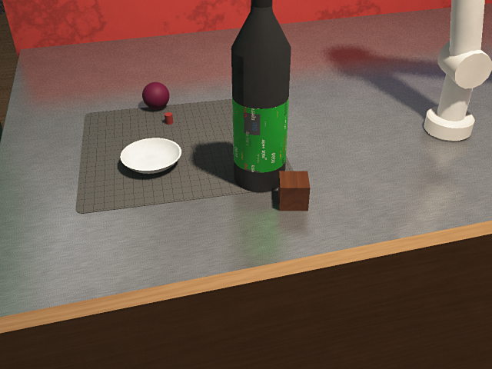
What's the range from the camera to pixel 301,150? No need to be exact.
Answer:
Approx. 97 cm.
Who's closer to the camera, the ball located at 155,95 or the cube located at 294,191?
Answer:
The cube.
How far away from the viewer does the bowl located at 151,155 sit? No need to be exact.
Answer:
Approx. 95 cm.
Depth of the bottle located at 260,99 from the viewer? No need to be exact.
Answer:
Approx. 77 cm.
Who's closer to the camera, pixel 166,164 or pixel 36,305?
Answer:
Pixel 36,305.
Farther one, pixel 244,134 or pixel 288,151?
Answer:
Pixel 288,151.
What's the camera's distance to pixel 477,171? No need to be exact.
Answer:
Approx. 92 cm.
